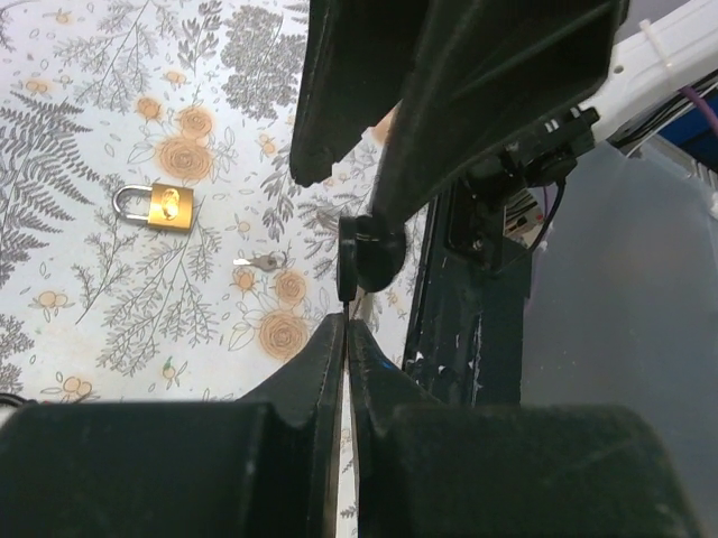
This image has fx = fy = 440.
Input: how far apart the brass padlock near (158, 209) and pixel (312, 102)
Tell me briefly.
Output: My estimate is 24.8 cm.
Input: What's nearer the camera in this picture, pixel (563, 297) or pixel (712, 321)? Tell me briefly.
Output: Pixel (563, 297), it seems.
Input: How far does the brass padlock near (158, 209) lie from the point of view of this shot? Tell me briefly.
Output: It's 33.6 cm away.
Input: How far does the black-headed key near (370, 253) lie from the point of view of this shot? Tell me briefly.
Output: Somewhere near 12.5 cm.
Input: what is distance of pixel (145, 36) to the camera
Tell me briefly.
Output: Approximately 40.2 cm.
